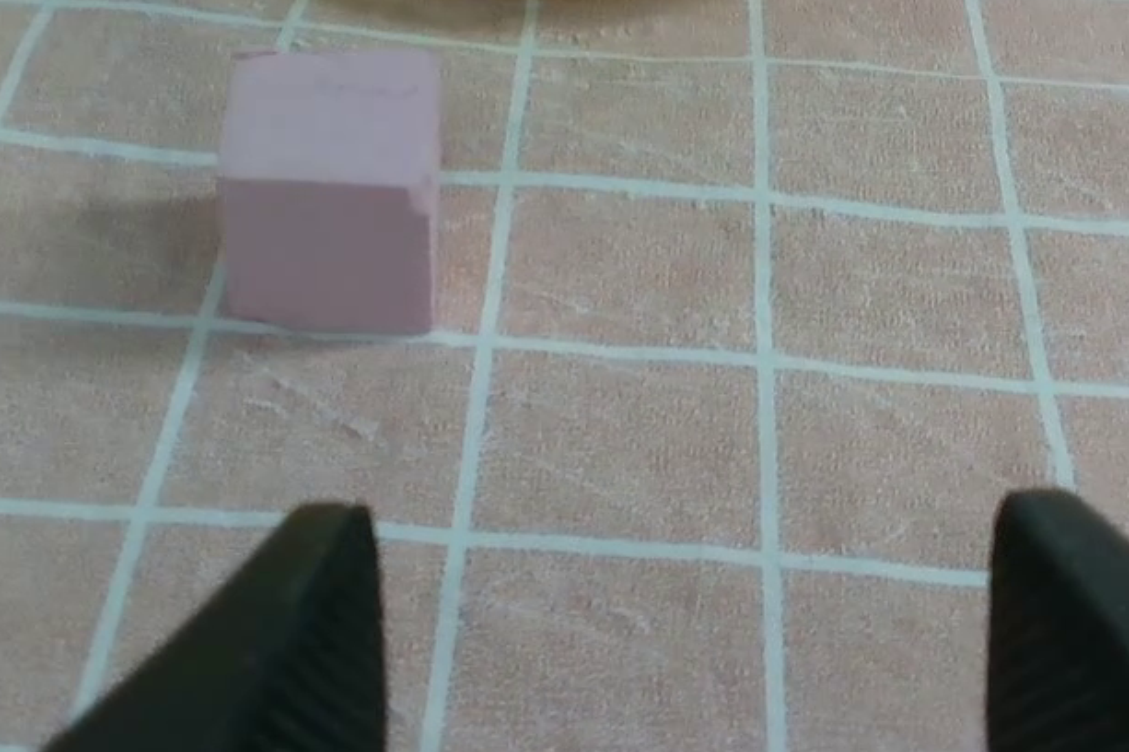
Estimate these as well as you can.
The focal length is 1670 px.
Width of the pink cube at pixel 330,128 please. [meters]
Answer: around 0.034 meters
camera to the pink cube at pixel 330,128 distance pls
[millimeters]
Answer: around 272 millimeters
